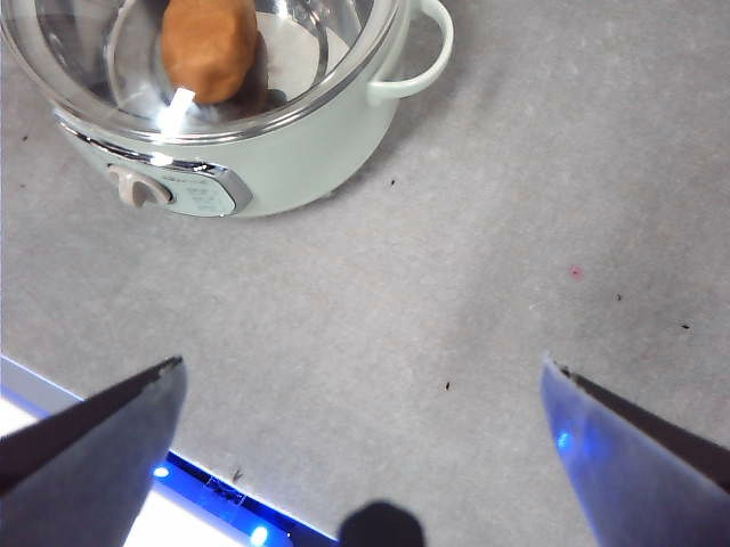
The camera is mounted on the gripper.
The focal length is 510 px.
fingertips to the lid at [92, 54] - 352 millimeters
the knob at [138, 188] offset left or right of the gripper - 144 millimeters left
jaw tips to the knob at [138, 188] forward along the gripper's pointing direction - 209 millimeters
